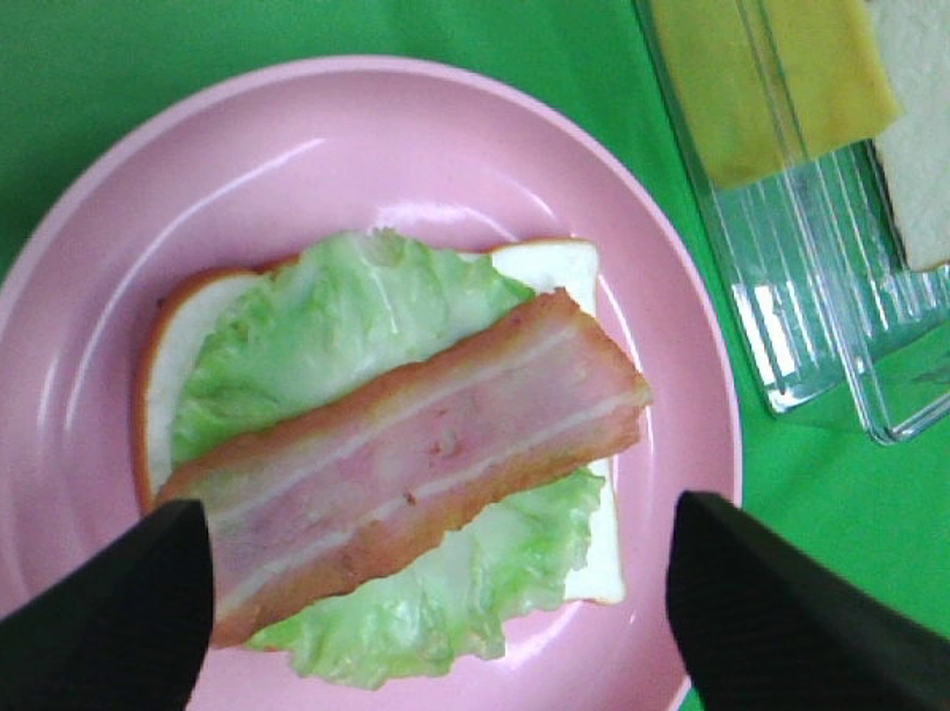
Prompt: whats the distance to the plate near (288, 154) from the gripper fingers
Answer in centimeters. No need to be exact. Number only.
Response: 12

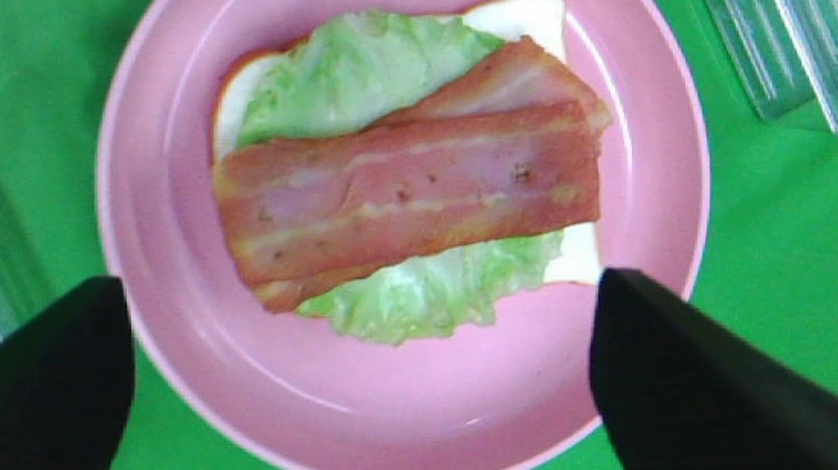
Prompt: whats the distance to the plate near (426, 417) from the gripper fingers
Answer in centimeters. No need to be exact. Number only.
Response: 17

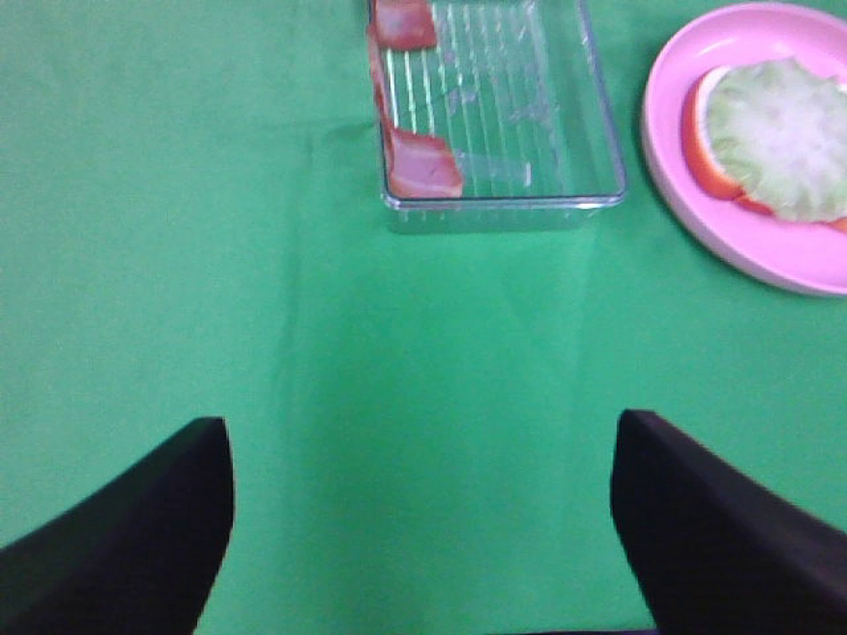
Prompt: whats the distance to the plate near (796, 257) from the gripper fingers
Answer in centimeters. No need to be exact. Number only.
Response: 37

